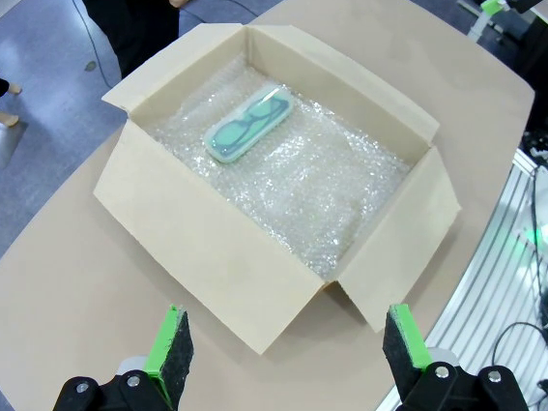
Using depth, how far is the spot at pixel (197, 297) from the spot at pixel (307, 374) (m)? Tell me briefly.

It comes to 0.181 metres.

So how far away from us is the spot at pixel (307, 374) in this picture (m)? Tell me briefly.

I'd estimate 0.434 metres.

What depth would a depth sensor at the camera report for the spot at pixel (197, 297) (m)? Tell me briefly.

Depth: 0.433 metres.

